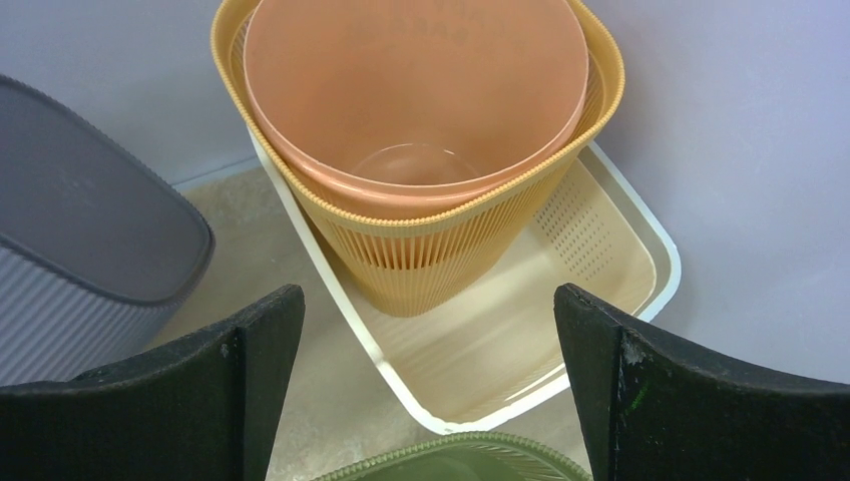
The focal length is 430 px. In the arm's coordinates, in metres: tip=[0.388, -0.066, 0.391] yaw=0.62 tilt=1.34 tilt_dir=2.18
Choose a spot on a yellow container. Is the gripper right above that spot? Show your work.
Yellow container: pixel (414, 260)
Where the gripper would land: (419, 404)
Gap right in the image ≈ -0.006 m
Gap up in the image ≈ 0.076 m
Image right, in the arm's axes = (cos(yaw), sin(yaw)) = (cos(0.62), sin(0.62)) = (0.814, 0.581)
Image up, in the arm's axes = (-sin(yaw), cos(yaw)) = (-0.581, 0.814)
Move = gap right × image right + gap up × image up = -0.006 × (0.814, 0.581) + 0.076 × (-0.581, 0.814) = (-0.049, 0.058) m
New position = tip + move = (0.388, -0.066) + (-0.049, 0.058) = (0.339, -0.008) m
Distance to move = √((-0.049)² + 0.058²) = 0.076 m
Lined up (within 0.02 m)? 0.076 ≥ 0.02, so no
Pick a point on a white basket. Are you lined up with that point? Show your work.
White basket: pixel (467, 361)
Where the gripper would land: (419, 404)
Gap right in the image ≈ 0.056 m
Gap up in the image ≈ 0.049 m
Image right, in the arm's axes = (cos(yaw), sin(yaw)) = (cos(0.62), sin(0.62)) = (0.814, 0.581)
Image up, in the arm's axes = (-sin(yaw), cos(yaw)) = (-0.581, 0.814)
Move = gap right × image right + gap up × image up = 0.056 × (0.814, 0.581) + 0.049 × (-0.581, 0.814) = (0.017, 0.072) m
New position = tip + move = (0.388, -0.066) + (0.017, 0.072) = (0.405, 0.006) m
Distance to move = √(0.017² + 0.072²) = 0.074 m
Lined up (within 0.02 m)? 0.074 ≥ 0.02, so no
